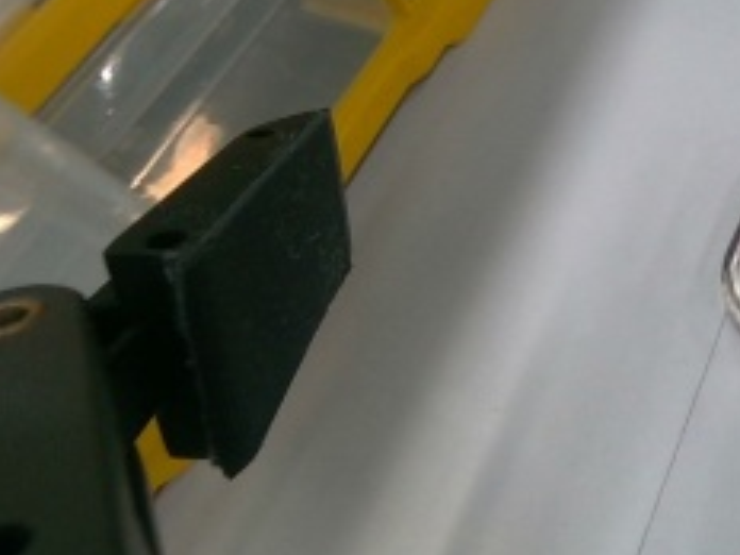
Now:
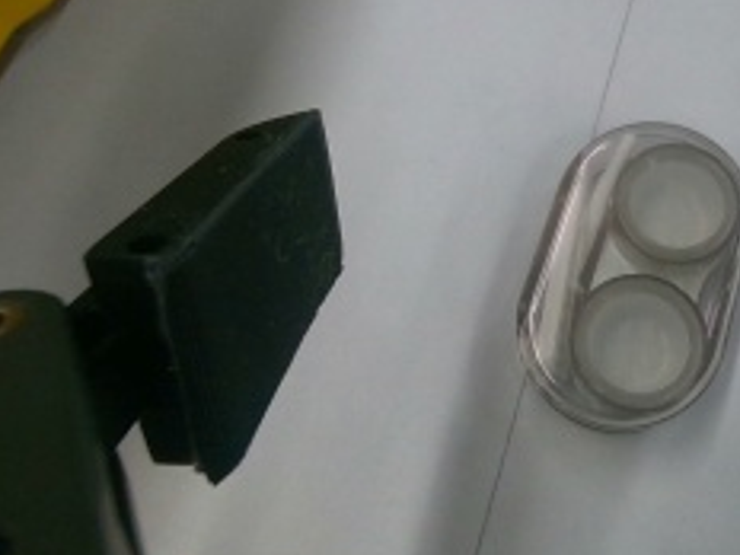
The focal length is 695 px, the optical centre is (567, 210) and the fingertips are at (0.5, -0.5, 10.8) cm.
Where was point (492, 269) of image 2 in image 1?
[704, 246]
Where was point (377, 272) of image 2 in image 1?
[623, 245]
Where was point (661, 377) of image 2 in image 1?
out of view
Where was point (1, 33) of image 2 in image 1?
[402, 90]
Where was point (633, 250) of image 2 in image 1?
out of view
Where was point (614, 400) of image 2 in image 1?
out of view
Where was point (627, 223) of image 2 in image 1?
out of view
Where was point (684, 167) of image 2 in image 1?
out of view
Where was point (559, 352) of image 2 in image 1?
out of view
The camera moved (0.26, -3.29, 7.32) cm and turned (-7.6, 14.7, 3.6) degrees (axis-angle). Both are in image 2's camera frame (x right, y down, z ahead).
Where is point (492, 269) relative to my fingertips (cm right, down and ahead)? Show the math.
In image 1: (704, 246)
Lens distortion: small
Corrected for the turn = (704, 246) rotated by (7.6, -14.7, -3.6) degrees = (523, 150)
Disparity in y = 150 - 269 = -119 px
Pixels from centre = 150 - 210 = -60 px
Depth = (focal length · move down - pixels from centre · move ahead) / disparity = (695 · (-3.29) - (-60) · 7.32) / (-119) = (-2286.55 - (-439.2)) / (-119) = -1847.35 / (-119) = 15.5 cm
Right of the camera = (x - centre x) · depth / focal length = (492 - 567) · 15.5 / 695 = -1.7 cm
Down from the camera = (y - centre y) · depth / focal length = (269 - 210) · 15.5 / 695 = 1.3 cm
From the fingertips = (right, down, depth) - fingertips = (-1.7, 1.3, 15.5) - (0.5, -0.5, 10.8) = (-2.2, 1.8, 4.7) cm
Between the fingers? no
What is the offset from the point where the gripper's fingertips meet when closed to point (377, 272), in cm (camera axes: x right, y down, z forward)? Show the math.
In image 1: (623, 245)
Lens distortion: small
Corrected for the turn = (623, 245) rotated by (7.6, -14.7, -3.6) degrees = (442, 154)
Disparity in y = 154 - 272 = -118 px
Pixels from centre = 154 - 210 = -56 px
Depth = (focal length · move down - pixels from centre · move ahead) / disparity = (695 · (-3.29) - (-56) · 7.32) / (-118) = (-2286.55 - (-409.92)) / (-118) = -1876.63 / (-118) = 15.9 cm
Right of the camera = (x - centre x) · depth / focal length = (377 - 567) · 15.9 / 695 = -4.3 cm
Down from the camera = (y - centre y) · depth / focal length = (272 - 210) · 15.9 / 695 = 1.4 cm
From the fingertips = (right, down, depth) - fingertips = (-4.3, 1.4, 15.9) - (0.5, -0.5, 10.8) = (-4.8, 1.9, 5.1) cm
Between the fingers? no
